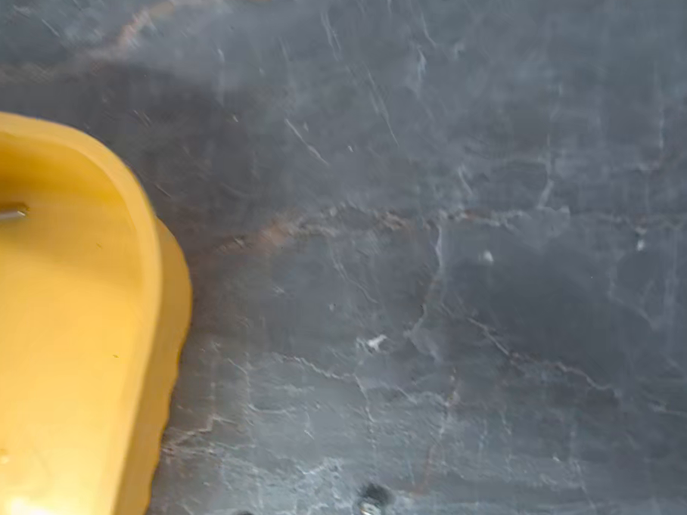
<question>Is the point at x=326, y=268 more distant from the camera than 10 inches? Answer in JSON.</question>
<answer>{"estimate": false}</answer>
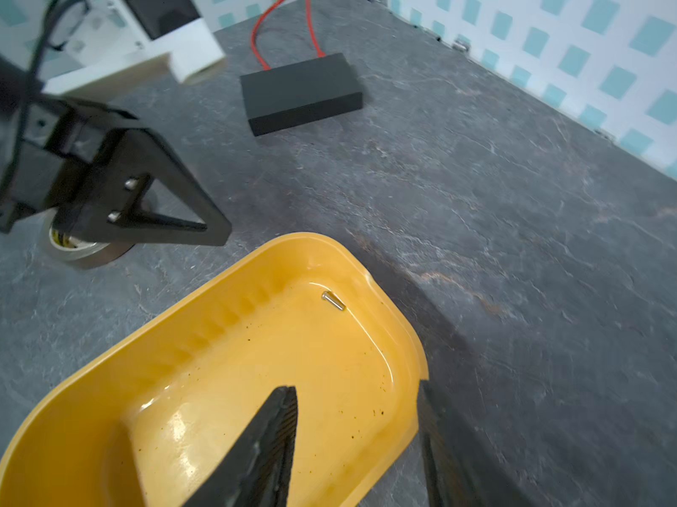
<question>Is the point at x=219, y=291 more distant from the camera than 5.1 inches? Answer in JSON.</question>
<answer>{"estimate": true}</answer>
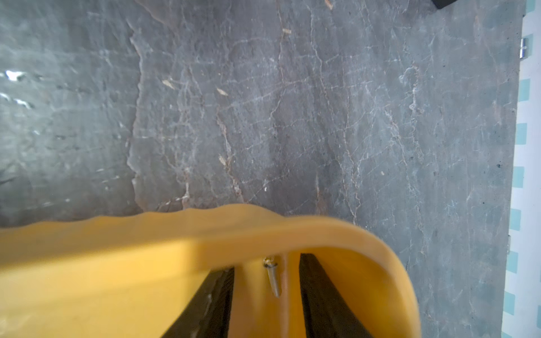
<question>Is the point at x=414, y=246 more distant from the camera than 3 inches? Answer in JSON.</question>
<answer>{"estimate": true}</answer>
